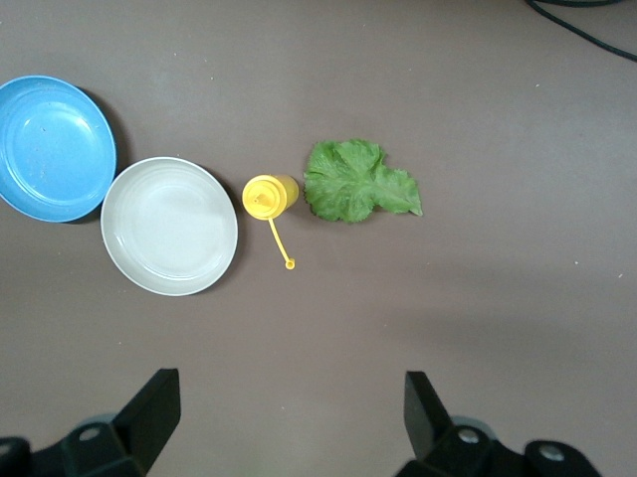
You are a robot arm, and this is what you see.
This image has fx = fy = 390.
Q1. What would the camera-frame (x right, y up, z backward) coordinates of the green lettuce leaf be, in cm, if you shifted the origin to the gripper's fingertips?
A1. (5.1, 13.9, -35.6)

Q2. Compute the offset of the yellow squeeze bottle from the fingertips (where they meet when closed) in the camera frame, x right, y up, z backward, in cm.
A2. (-4.2, 10.6, -22.6)

